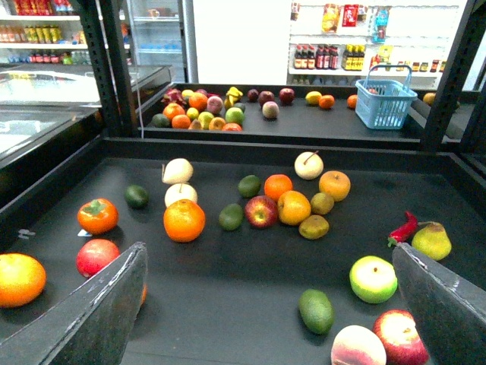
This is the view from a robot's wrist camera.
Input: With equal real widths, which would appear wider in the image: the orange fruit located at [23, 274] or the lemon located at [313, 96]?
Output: the orange fruit
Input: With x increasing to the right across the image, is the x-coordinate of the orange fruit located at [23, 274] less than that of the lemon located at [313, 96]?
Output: yes
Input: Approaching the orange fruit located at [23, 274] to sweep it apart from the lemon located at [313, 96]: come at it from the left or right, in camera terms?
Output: right
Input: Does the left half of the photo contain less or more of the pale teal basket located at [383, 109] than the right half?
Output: less
